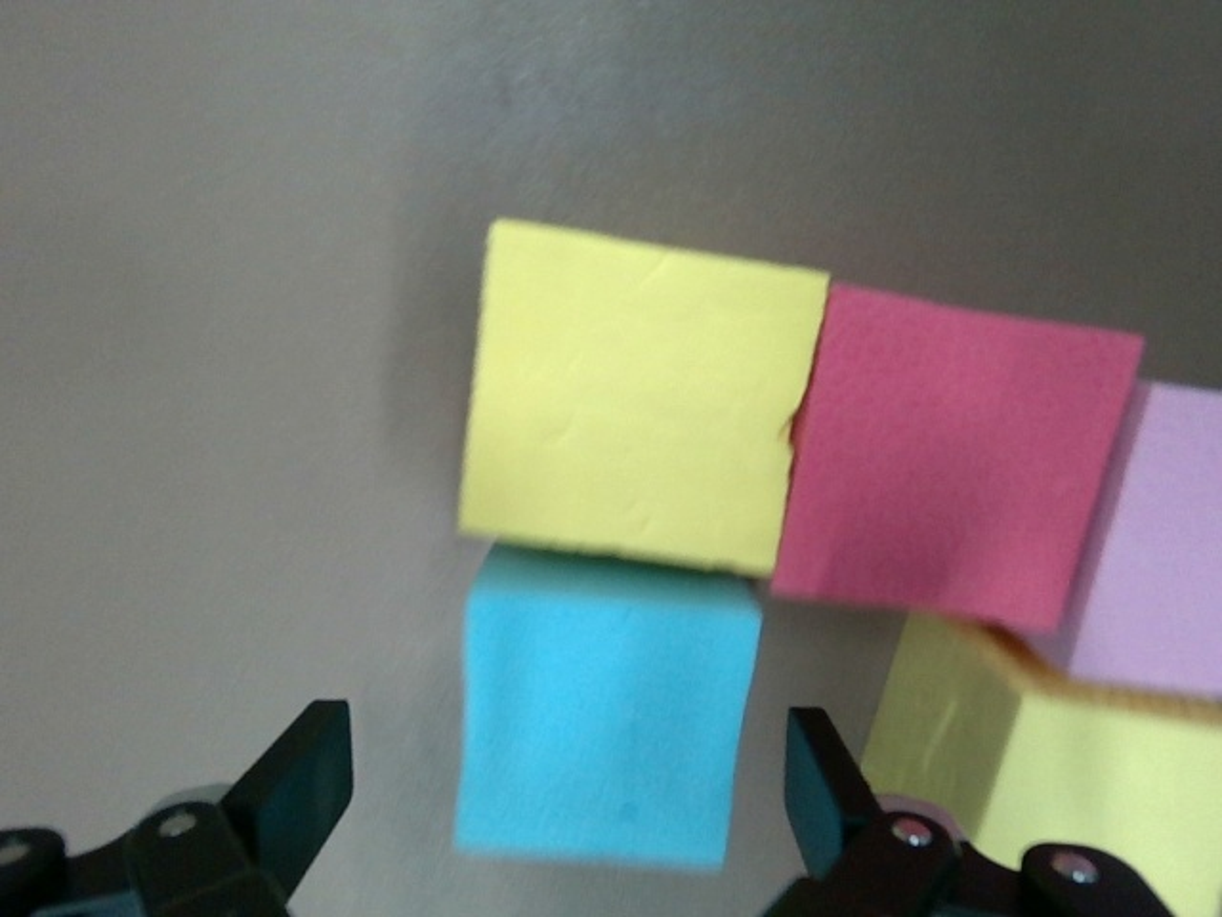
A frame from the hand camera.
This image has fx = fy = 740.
<question>Is the yellow block at [1051, 784] the wrong answer to 'which is more to the right in this image, the yellow block at [1051, 784] or the just-placed blue cube at [602, 717]?'</question>
<answer>No.</answer>
<question>If a gripper meant to grasp the rightmost of the just-placed blue cube at [602, 717] or the pink block at [961, 455] in the image slipped onto the other one, which did it end up grasping?</question>
<answer>The just-placed blue cube.</answer>
<question>In a NumPy image array indexed as img[row, col] with row 0 at the top, is the row index of the pink block at [961, 455] larger than that of the yellow block at [1051, 784]?</question>
<answer>No.</answer>
